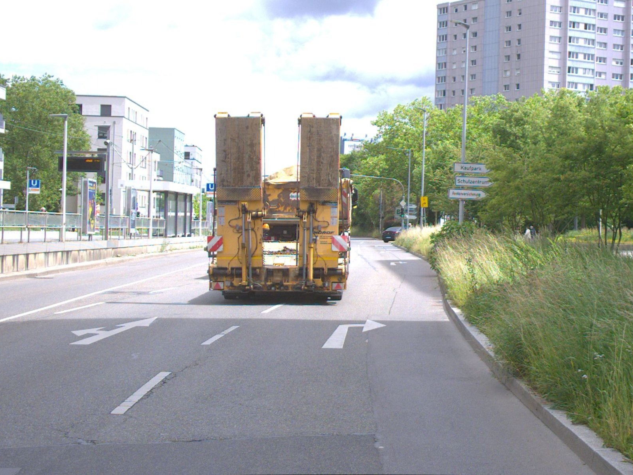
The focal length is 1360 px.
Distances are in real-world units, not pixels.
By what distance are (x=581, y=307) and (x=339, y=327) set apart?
355 inches

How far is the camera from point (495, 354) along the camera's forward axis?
14.7m

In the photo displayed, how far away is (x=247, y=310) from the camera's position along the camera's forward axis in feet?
76.2

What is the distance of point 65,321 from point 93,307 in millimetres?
3470

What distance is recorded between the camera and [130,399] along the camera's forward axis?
1158cm

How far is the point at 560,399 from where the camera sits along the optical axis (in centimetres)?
1058

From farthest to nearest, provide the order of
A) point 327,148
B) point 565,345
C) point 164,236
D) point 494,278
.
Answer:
point 164,236
point 327,148
point 494,278
point 565,345

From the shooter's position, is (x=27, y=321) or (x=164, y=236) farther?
(x=164, y=236)

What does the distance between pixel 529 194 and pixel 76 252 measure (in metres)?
14.1

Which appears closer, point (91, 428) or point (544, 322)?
point (91, 428)

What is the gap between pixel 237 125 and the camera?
2416 centimetres

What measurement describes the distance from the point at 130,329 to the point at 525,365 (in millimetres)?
8102

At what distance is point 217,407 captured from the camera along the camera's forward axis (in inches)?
442

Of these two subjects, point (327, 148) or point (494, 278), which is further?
point (327, 148)

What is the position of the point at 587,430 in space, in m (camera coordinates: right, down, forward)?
(1.88, 1.33, 9.40)

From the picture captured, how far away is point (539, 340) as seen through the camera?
39.6 ft

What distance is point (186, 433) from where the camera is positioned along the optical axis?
32.5 ft

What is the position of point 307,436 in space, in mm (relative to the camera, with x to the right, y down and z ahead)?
(-66, 1420, 9726)

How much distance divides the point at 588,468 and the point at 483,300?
10548 mm

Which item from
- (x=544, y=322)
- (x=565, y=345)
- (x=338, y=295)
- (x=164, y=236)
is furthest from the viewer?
(x=164, y=236)

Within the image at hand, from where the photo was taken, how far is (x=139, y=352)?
15.8m

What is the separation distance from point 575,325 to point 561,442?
1307mm

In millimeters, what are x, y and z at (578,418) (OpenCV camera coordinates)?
(1931, 1323, 9973)
